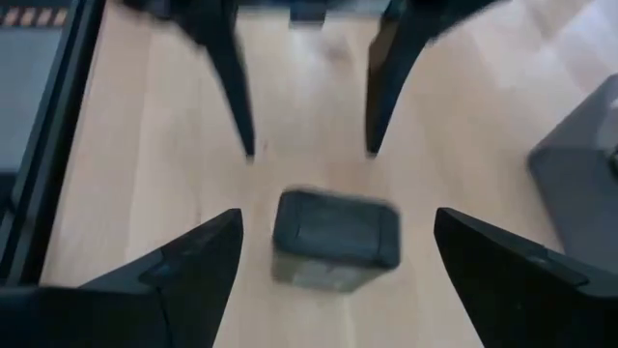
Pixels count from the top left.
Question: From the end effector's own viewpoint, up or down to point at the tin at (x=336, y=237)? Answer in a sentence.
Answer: Judging by the wrist camera, the tool tip reaches alignment with the tin by moving down.

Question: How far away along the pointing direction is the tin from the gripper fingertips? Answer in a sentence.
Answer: Moving straight along its axis, the tool tip reaches the level of the tin after 23 mm.

